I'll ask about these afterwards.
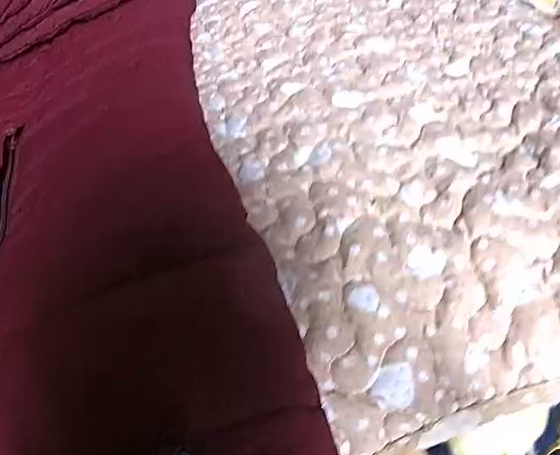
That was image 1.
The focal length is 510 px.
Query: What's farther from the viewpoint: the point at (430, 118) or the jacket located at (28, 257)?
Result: The point at (430, 118).
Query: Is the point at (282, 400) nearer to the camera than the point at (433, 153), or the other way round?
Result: The point at (282, 400).
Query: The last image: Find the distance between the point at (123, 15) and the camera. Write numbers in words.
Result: Thirty-three centimetres.
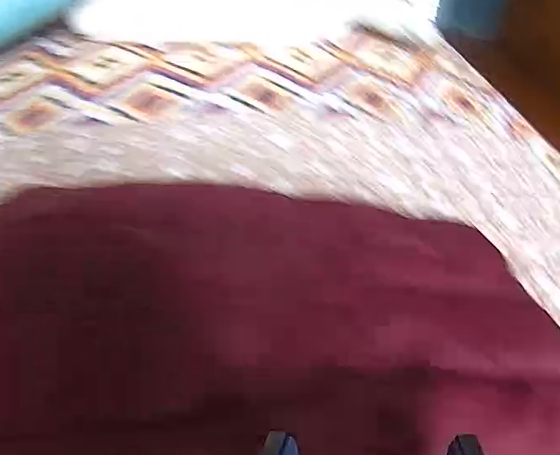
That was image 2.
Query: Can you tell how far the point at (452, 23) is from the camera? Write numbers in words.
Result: Two hundred eighty-five centimetres.
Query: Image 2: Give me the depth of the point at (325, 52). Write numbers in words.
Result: Sixty-four centimetres.
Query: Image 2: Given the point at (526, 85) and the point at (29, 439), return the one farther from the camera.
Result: The point at (526, 85).
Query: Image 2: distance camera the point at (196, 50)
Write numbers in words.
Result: Sixty-one centimetres.
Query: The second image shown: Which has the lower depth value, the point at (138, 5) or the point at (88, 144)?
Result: The point at (88, 144).
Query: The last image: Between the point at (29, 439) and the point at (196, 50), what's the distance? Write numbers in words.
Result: Fifty-five centimetres.
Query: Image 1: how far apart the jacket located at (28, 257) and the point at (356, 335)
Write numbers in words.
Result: Twelve centimetres.
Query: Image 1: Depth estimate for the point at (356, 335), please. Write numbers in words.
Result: Fifteen centimetres.
